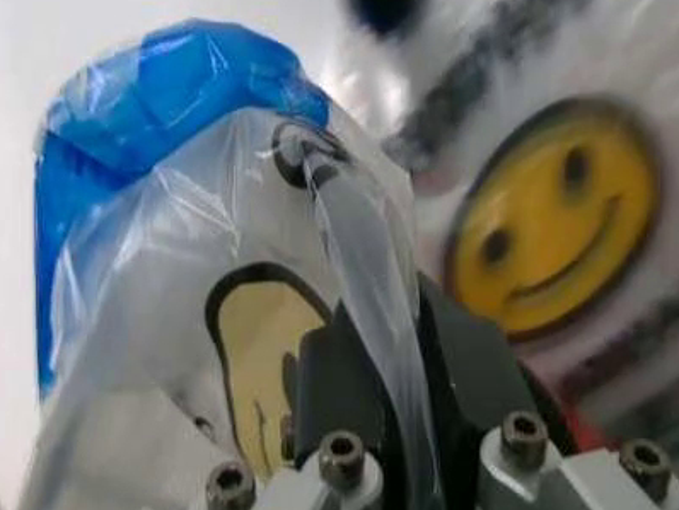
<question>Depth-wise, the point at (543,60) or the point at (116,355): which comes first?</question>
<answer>the point at (116,355)</answer>
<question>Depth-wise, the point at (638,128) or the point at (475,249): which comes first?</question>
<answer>the point at (638,128)</answer>
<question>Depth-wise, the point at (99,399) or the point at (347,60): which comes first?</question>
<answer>the point at (99,399)</answer>
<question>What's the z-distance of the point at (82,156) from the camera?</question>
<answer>~7.1 inches</answer>
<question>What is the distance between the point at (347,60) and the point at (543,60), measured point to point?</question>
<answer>~4.5 inches</answer>
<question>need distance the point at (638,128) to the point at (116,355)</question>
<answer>~10.4 inches</answer>
